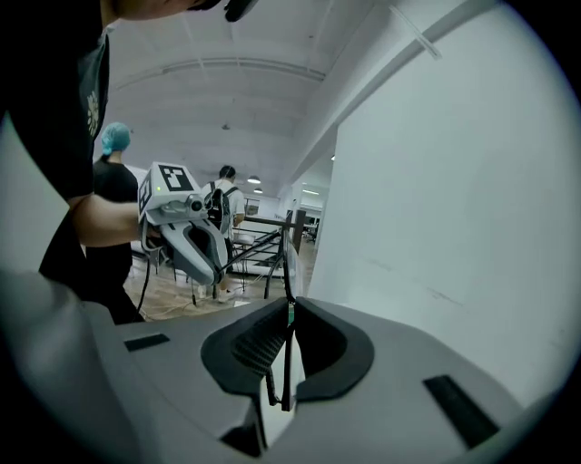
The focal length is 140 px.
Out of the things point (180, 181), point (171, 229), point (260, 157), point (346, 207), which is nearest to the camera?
point (171, 229)

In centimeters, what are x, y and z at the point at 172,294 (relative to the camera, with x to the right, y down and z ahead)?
(-159.2, 84.1, 138.3)

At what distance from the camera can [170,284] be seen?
4.980ft

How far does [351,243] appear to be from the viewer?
797mm

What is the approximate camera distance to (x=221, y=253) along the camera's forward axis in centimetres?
19.0

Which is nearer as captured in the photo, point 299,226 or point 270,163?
point 299,226

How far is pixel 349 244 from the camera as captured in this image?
82.2cm

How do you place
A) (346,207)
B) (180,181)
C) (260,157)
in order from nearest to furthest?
(180,181) → (346,207) → (260,157)

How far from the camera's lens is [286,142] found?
13.563ft

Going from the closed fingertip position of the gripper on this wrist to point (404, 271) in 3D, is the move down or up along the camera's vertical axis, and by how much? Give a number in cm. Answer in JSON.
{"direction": "down", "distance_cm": 10.2}

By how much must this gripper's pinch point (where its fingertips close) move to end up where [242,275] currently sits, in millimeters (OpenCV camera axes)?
(-867, 740, 2168)

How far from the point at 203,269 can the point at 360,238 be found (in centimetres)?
75.8

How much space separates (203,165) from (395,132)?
25.574 feet

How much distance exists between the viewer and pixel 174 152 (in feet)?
15.844

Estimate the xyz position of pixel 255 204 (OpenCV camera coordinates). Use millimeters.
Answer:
(-1529, -1123, 5523)

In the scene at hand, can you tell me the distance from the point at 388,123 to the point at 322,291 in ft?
4.008

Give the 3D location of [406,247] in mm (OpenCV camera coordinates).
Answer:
(442, 65, 439)

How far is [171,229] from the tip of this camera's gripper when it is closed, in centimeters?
17.1

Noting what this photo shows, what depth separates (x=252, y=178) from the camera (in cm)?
526.2

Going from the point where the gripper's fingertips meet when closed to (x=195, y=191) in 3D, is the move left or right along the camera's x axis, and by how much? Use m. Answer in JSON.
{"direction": "left", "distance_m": 0.153}

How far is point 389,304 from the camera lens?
1.483 ft

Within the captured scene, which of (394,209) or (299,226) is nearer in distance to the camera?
(394,209)

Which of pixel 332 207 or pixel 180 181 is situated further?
pixel 332 207

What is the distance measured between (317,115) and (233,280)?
3.012m

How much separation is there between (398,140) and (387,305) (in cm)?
75.1

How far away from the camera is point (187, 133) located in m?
3.584

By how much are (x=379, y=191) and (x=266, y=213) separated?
5105 millimetres
